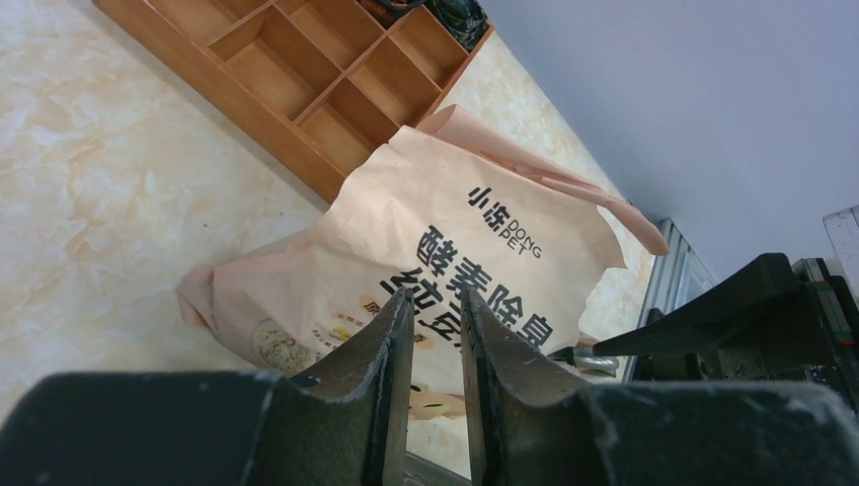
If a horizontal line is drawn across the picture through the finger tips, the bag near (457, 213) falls above it.
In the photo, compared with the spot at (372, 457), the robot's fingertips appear higher.
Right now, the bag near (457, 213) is 90 millimetres from the gripper tips.
